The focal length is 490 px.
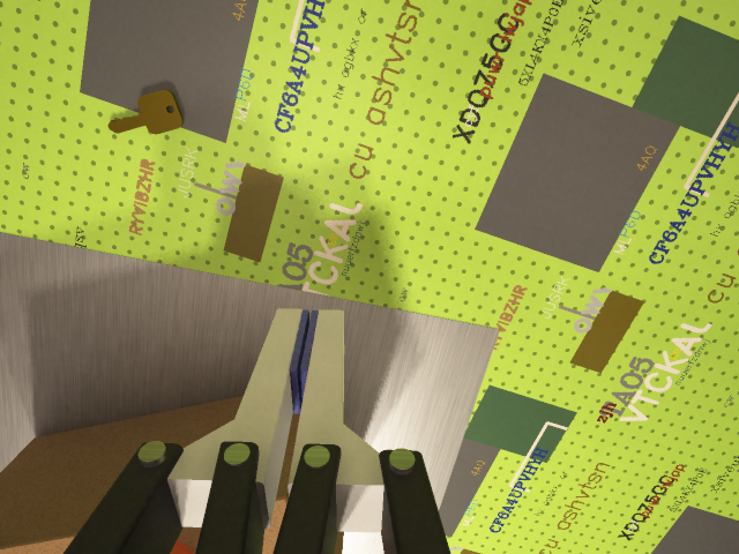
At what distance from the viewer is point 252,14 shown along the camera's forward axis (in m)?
0.25

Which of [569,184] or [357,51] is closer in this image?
[357,51]

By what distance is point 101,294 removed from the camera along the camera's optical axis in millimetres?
305

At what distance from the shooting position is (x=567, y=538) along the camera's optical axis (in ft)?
1.22

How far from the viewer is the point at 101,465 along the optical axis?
0.965 ft

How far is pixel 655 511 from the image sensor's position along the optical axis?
0.36 m

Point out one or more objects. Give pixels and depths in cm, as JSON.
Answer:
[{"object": "key", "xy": [152, 114], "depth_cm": 26.2}]

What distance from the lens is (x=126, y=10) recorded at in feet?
0.81

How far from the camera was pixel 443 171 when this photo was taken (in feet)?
0.90

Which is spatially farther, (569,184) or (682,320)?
(682,320)

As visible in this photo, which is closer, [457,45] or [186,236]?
[457,45]

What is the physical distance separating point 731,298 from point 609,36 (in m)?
0.17

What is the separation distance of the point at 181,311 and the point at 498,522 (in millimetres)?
274

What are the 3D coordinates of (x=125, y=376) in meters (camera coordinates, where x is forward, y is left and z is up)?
(0.326, 0.162, -0.066)

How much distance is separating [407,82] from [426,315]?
0.14 metres

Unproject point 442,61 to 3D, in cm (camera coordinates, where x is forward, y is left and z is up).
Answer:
(25.3, -3.8, 11.1)

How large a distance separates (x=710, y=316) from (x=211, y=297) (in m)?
0.31

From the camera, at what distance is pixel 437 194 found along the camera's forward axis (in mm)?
278
